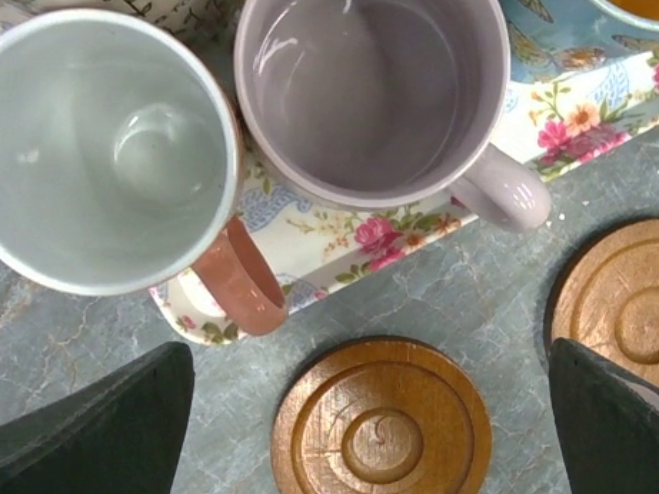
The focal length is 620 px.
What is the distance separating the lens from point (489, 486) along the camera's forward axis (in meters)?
0.313

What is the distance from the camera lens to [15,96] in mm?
197

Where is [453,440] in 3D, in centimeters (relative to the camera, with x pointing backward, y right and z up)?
(-30.0, 6.2, -9.7)

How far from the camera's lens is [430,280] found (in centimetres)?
29.9

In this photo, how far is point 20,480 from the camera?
7.8 centimetres

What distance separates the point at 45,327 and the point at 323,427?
0.139 m

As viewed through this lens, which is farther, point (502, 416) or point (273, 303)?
point (502, 416)

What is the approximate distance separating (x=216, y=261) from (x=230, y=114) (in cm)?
5.0

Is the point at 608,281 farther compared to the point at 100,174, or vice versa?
the point at 608,281

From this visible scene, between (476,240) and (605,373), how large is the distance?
18.9 cm

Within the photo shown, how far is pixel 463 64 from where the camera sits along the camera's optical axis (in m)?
0.229

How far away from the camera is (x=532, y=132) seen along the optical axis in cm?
28.9

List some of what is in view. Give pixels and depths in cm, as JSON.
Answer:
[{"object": "white cup", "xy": [92, 146], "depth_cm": 26.0}, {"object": "lilac cup", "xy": [372, 67], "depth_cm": 27.7}]

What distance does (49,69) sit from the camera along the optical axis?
0.200 m

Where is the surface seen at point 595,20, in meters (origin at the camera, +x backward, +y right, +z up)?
(-0.176, 0.077, 0.065)

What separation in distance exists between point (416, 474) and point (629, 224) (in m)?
0.165

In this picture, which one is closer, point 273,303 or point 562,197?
point 273,303

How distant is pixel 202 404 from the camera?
0.994 feet
